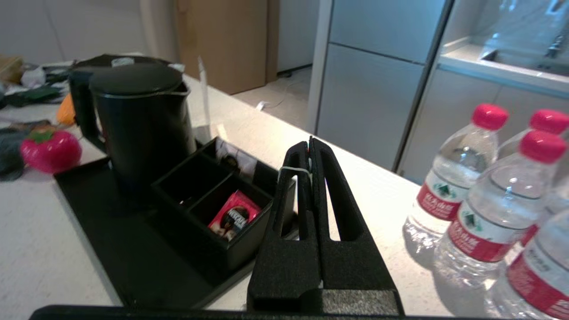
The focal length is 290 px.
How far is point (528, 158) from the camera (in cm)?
26.6
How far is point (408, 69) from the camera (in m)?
1.386
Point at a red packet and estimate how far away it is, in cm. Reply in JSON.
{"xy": [240, 210], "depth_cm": 37.9}
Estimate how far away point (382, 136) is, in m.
1.602
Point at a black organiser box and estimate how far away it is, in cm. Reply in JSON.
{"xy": [192, 190], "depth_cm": 45.3}
